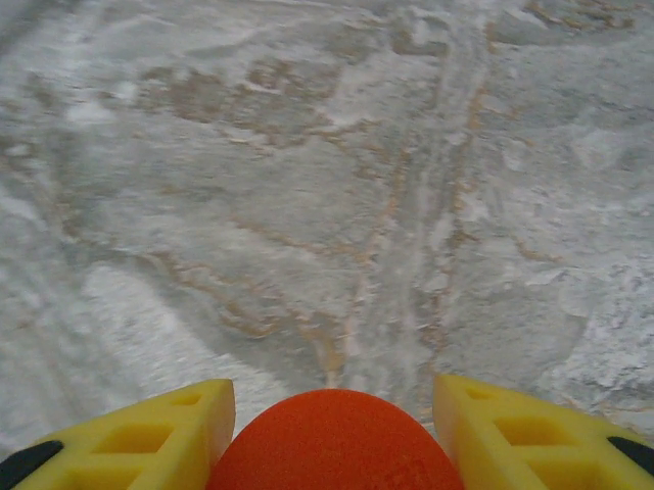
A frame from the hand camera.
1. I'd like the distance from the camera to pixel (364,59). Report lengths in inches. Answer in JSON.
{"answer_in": 7.3}
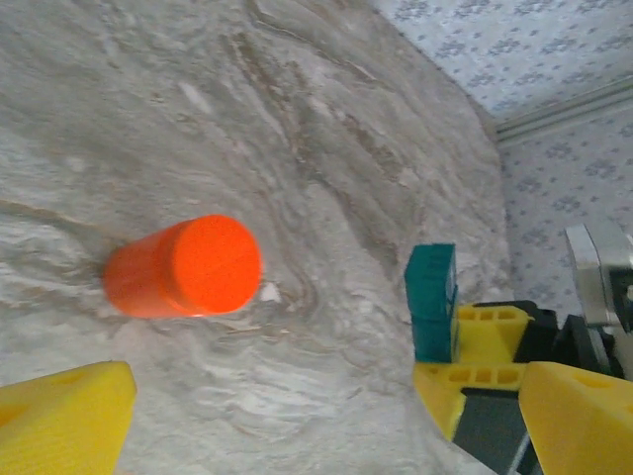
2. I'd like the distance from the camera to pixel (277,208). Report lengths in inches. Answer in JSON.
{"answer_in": 14.6}
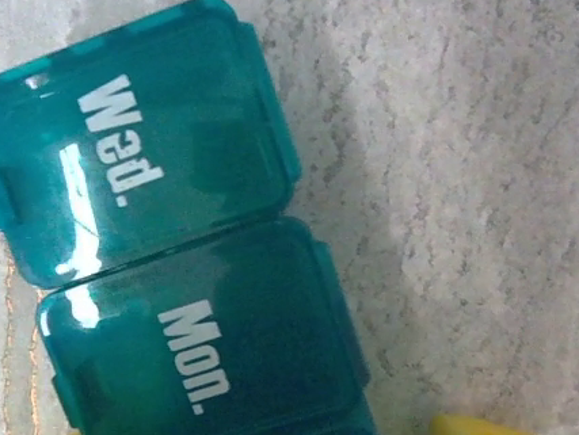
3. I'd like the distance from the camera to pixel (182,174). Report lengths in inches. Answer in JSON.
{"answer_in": 2.8}
